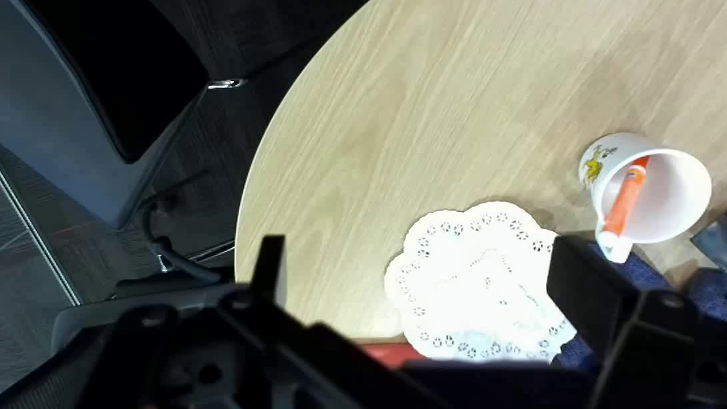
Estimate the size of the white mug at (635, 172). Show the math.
Real size ~ 11.4 cm
Edge pixels: (615, 133), (669, 239)
Size in pixels = sqrt((669 - 615)**2 + (239 - 133)**2) = 119 px
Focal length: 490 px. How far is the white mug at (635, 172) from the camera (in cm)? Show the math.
Distance from the camera = focal length * real size / size in pixels = 490 * 11.4 / 119 = 46.9 cm
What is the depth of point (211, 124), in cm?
139.9
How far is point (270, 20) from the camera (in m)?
1.270
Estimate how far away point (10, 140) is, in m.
0.931
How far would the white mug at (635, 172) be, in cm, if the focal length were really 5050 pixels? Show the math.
Distance from the camera = focal length * real size / size in pixels = 5050 * 11.4 / 119 = 483.8 cm
